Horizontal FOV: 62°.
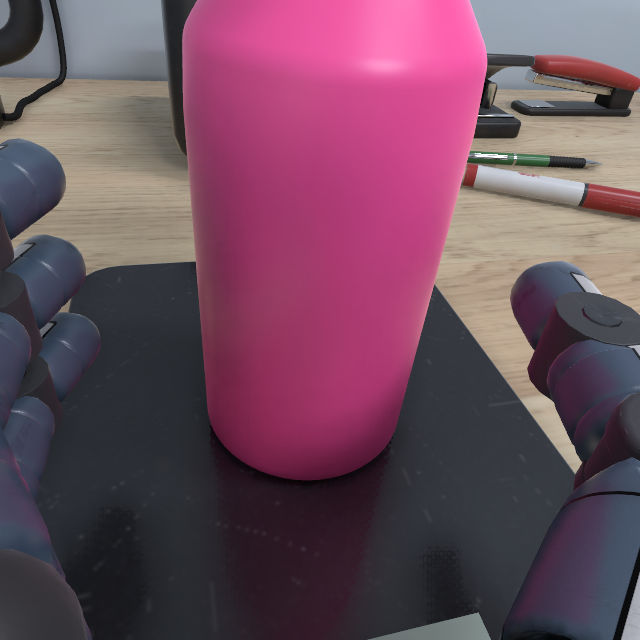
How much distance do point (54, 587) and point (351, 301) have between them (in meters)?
0.087

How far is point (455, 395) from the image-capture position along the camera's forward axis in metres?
0.201

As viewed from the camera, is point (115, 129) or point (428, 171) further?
point (115, 129)

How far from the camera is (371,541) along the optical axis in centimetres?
15.1

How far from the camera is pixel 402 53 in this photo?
0.306ft

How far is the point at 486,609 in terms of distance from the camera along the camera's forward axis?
0.453ft

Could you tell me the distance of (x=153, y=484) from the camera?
0.523ft

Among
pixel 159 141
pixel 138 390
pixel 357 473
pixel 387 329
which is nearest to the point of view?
pixel 387 329

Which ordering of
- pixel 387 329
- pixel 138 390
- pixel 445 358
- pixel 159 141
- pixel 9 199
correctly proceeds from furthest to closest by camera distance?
pixel 159 141 → pixel 445 358 → pixel 138 390 → pixel 387 329 → pixel 9 199

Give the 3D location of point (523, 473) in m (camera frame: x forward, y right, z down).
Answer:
(0.174, 0.067, 0.051)

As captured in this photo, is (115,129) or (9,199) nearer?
(9,199)

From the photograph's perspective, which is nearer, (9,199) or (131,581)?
(9,199)

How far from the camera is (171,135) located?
45.0 cm

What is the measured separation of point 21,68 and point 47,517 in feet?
1.843

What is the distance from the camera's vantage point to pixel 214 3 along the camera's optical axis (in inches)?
3.94

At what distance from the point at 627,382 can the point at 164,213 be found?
11.67 inches

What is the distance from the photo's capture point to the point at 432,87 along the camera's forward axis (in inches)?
3.84

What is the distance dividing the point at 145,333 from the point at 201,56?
0.135m

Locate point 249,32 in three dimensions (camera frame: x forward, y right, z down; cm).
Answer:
(9.4, -1.3, -5.1)

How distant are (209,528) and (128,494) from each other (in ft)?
0.089

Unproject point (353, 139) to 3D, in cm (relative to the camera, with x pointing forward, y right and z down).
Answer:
(9.8, 0.6, -3.3)

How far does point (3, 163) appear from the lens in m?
0.103

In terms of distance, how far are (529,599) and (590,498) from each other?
1.9cm
